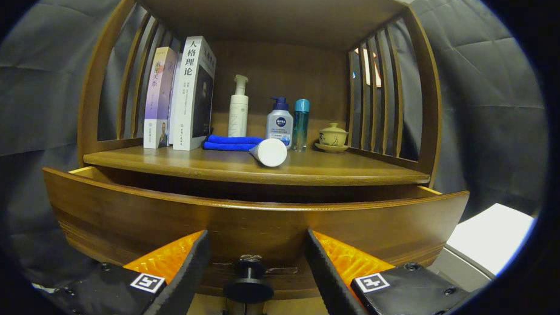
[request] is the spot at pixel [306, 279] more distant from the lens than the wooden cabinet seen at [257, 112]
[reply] no
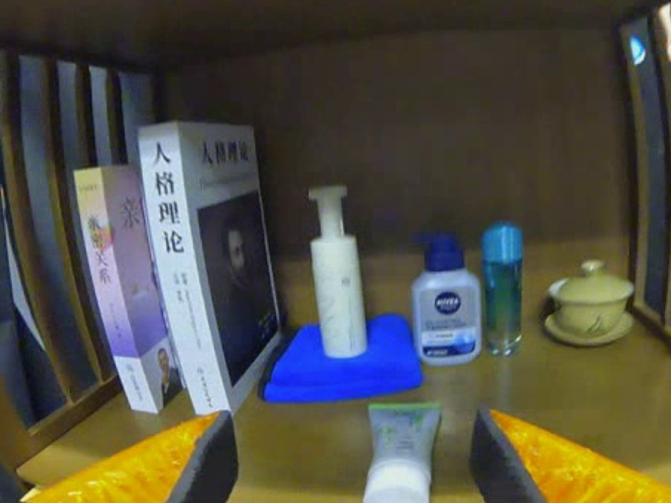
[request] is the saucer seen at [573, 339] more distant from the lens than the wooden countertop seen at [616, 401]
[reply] yes
